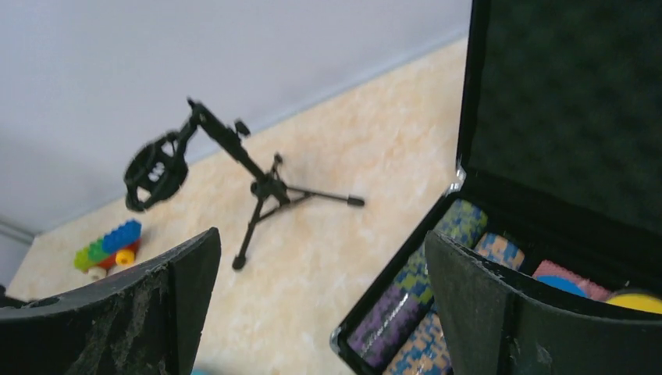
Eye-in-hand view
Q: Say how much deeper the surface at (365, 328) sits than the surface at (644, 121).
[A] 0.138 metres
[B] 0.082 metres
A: B
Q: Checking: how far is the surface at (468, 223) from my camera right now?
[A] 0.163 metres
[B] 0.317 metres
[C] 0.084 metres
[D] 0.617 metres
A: B
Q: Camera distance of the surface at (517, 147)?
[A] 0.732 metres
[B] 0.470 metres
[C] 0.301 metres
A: C
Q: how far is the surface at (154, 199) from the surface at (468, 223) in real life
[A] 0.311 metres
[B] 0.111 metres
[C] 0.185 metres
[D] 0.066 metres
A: A
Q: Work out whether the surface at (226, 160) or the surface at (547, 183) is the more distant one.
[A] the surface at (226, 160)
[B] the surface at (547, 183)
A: A
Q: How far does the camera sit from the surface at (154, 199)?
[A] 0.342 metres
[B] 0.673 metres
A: A
